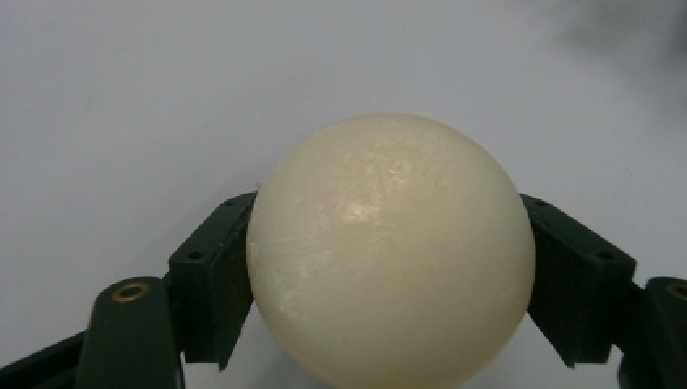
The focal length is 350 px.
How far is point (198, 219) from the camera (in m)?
0.145
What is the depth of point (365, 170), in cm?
7.5
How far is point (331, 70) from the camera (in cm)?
17.9
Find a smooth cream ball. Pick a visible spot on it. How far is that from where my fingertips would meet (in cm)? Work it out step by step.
Where the fingertips would meet: pixel (373, 218), depth ≈ 11.4 cm
Smooth cream ball: pixel (392, 242), depth ≈ 6.9 cm
Ahead = object depth - fingertip depth = 6.9 - 11.4 = -4.5 cm
Right of the fingertips ≈ 0.0 cm
Down from the fingertips ≈ 0.2 cm
Total distance = √(ahead² + right² + down²) = √((-4.5)² + 0.0² + 0.2²) = 4.5 cm
